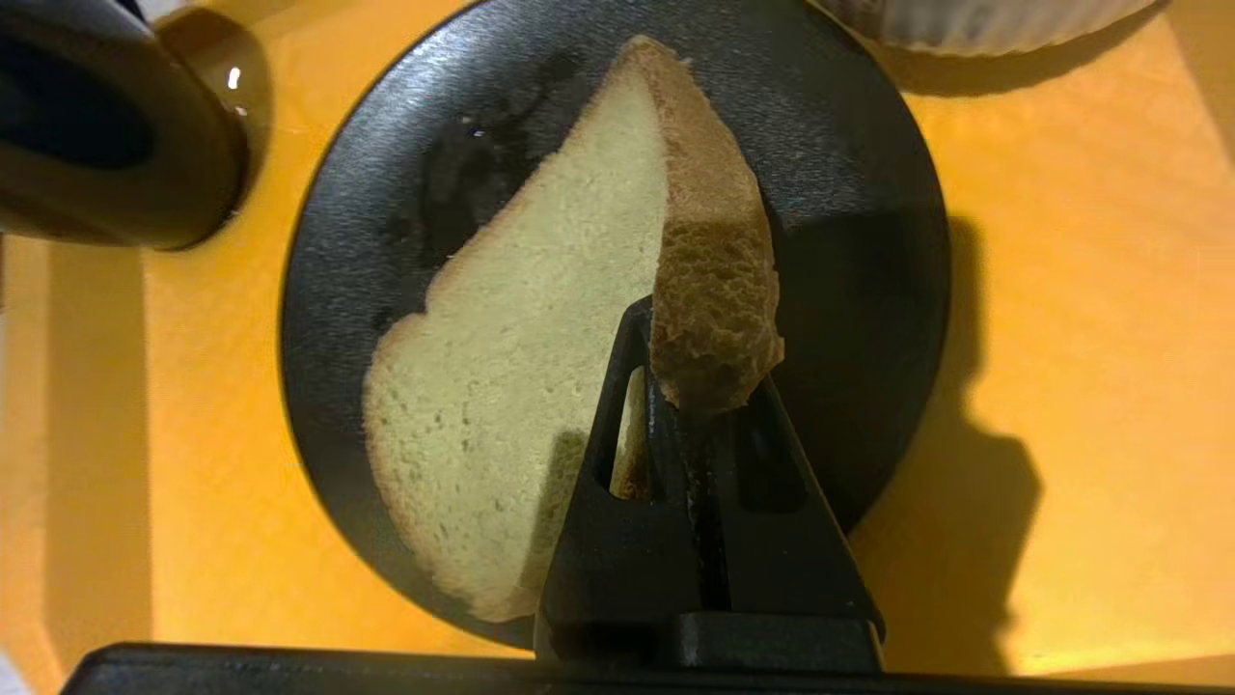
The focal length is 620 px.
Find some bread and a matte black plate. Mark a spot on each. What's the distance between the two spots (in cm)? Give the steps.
Bread: at (486, 373), depth ≈ 15.0 cm
Matte black plate: at (456, 124), depth ≈ 19.7 cm
Difference in the image plane ≈ 7.9 cm
Depth difference = 19.7 − 15.0 = 4.7 cm
Distance = √(difference in the image plane² + depth difference²) = √(7.9² + 4.7²) = 9.2 cm
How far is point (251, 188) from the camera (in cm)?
23.5
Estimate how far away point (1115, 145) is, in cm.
16.1
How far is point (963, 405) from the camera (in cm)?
16.0
